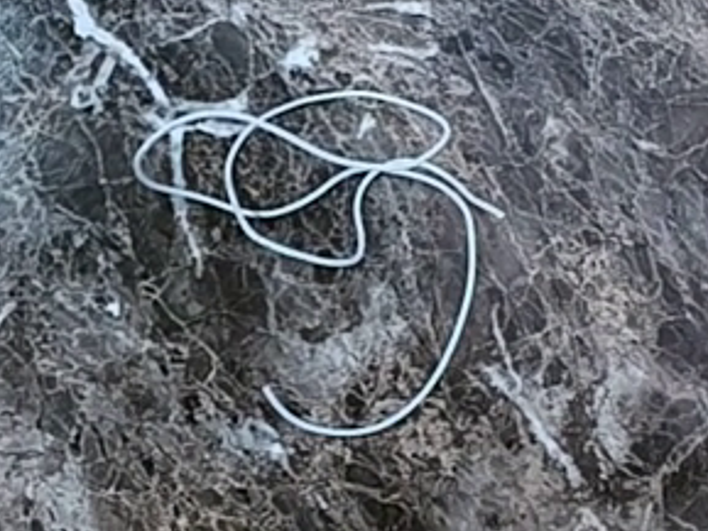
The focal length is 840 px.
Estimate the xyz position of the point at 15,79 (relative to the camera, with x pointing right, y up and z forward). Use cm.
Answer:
(-10.4, 5.7, 24.0)

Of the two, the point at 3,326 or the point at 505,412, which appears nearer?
the point at 3,326

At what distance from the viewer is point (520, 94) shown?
10.91 inches

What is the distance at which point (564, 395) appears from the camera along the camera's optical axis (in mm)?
253

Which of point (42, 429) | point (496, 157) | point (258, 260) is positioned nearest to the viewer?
point (42, 429)

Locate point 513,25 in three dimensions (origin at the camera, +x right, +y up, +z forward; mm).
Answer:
(58, 82, 285)

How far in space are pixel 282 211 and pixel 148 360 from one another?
0.058 m

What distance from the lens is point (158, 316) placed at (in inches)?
9.12

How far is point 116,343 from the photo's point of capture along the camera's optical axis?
0.227m

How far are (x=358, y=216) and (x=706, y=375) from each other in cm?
13.0

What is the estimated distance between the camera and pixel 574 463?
0.814ft

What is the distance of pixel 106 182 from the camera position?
0.781ft

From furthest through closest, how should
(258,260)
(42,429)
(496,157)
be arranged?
(496,157)
(258,260)
(42,429)

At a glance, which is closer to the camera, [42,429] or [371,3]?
[42,429]

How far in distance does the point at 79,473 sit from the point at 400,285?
4.20 inches

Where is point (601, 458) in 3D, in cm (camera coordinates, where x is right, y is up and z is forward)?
(7.7, -6.0, 25.0)

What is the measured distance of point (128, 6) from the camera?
25.5 centimetres

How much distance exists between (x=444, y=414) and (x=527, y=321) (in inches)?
1.55

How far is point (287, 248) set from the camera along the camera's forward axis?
0.804 ft

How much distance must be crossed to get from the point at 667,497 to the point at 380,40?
175mm

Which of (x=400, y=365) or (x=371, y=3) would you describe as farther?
(x=371, y=3)

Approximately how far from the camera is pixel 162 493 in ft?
0.721

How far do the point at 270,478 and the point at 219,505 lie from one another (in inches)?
0.63
